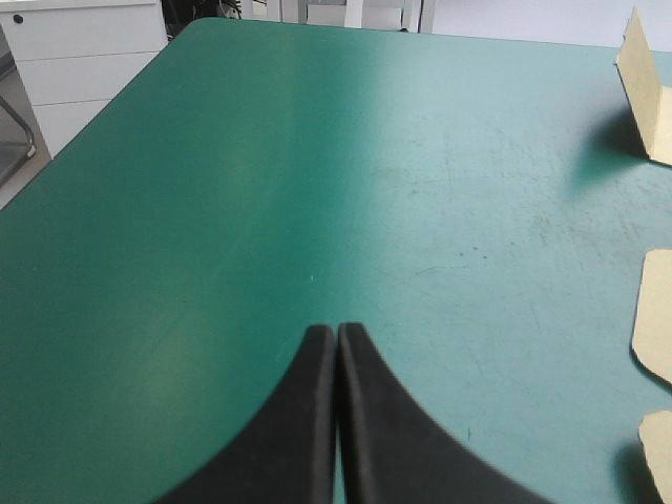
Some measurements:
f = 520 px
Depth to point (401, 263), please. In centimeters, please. 35.9 cm.
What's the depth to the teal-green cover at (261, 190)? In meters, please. 0.417 m from the camera.
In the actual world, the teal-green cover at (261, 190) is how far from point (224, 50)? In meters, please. They're about 0.280 m apart.
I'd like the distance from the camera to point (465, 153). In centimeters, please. 46.8 cm, roughly.
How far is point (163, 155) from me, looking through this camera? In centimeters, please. Around 45.0 cm.
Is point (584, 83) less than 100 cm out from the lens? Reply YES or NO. YES.
